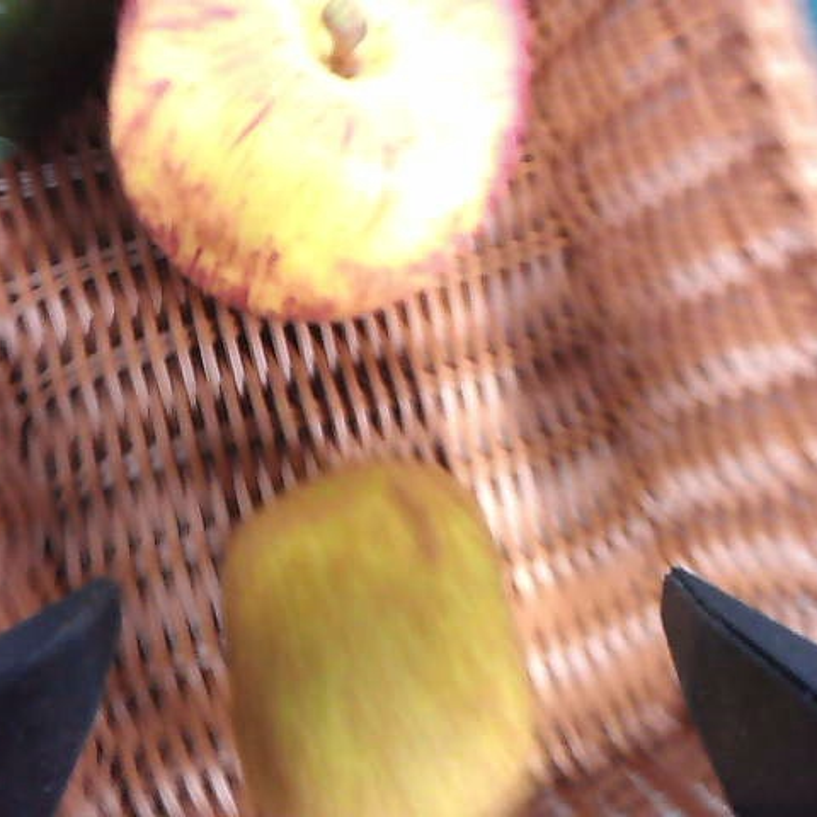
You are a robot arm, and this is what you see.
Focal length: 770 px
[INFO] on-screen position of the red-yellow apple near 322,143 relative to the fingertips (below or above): Above.
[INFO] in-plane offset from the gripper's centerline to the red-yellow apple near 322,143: Left by 1 centimeter / up by 7 centimeters.
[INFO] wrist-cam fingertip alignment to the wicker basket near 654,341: Right by 6 centimeters / up by 2 centimeters.
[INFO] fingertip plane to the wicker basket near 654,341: 6 centimeters.
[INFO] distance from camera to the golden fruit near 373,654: 12 centimeters.
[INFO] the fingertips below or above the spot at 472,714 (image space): Above.
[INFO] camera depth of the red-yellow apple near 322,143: 11 centimeters.
